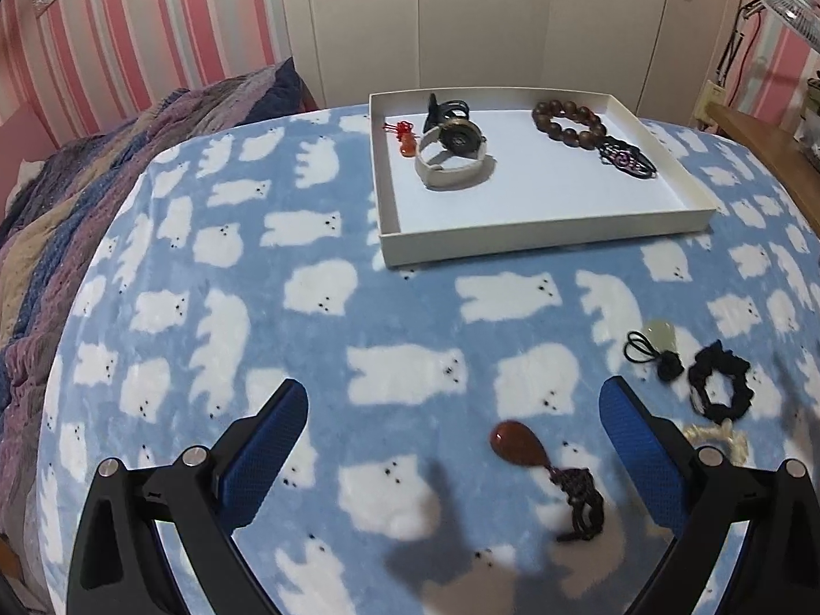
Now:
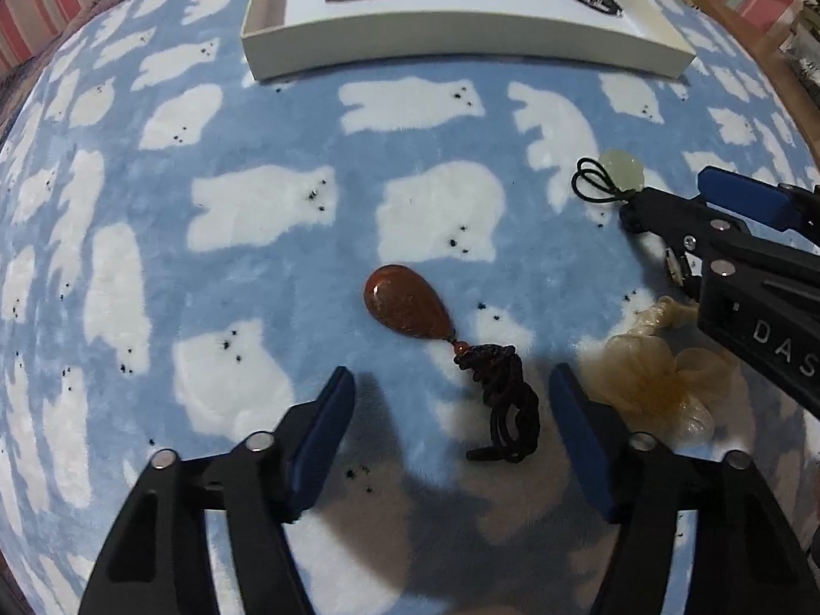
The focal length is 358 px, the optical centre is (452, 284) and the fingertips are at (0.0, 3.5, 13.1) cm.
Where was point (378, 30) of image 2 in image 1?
[483, 237]
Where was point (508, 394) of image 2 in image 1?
[585, 498]
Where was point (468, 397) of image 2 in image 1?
[557, 501]
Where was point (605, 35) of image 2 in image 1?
[646, 217]
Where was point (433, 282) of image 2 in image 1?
[534, 430]
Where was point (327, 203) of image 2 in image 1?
[460, 377]
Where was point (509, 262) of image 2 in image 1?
[583, 413]
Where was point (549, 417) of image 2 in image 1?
[610, 510]
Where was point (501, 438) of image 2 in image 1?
[579, 526]
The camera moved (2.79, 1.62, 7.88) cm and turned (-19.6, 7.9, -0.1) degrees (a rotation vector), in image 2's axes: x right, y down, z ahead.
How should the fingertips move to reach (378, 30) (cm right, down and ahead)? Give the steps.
Same point in image 1: (483, 237)
Lens distortion: too large to triangulate
Depth ≈ 15.2 cm
Right of the camera ≈ -3.9 cm
Down from the camera ≈ -13.5 cm
Offset = (right, down, depth) - fingertips = (-3.9, -13.5, 15.2) - (0.0, 3.5, 13.1) = (-3.9, -17.0, 2.1) cm
Between the fingers? no
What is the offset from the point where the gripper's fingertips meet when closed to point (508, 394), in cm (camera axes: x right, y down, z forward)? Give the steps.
Same point in image 1: (585, 498)
Lens distortion: too large to triangulate
Depth ≈ 12.8 cm
Right of the camera ≈ 2.1 cm
Down from the camera ≈ 4.1 cm
Offset = (right, down, depth) - fingertips = (2.1, 4.1, 12.8) - (0.0, 3.5, 13.1) = (2.1, 0.6, -0.3) cm
Between the fingers? maybe
